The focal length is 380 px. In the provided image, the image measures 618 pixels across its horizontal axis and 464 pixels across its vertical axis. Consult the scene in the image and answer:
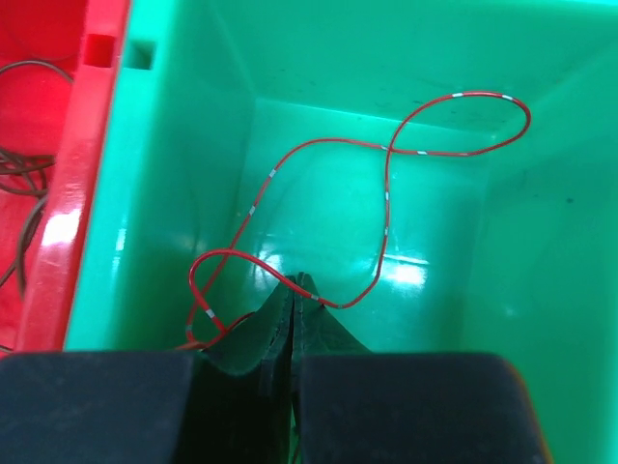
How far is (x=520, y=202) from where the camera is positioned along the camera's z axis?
0.126 meters

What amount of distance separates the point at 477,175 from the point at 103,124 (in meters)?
0.130

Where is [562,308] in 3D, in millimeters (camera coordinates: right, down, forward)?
(65, 19, 98)

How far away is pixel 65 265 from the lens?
0.080 metres

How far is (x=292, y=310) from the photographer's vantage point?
0.105 m

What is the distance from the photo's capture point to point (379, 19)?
0.324 ft

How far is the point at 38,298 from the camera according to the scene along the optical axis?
0.079 meters

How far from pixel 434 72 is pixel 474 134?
4.5 cm

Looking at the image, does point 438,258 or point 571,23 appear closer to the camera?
point 571,23

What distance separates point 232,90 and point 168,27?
0.140 ft

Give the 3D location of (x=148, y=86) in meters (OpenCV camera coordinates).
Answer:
(-0.035, -0.032, 0.081)

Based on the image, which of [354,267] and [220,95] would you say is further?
[354,267]

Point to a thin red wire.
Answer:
(384, 204)

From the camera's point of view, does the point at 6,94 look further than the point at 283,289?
Yes

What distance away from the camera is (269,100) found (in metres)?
0.153

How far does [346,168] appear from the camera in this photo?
15.3cm

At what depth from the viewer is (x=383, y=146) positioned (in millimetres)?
153

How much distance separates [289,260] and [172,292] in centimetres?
5.8
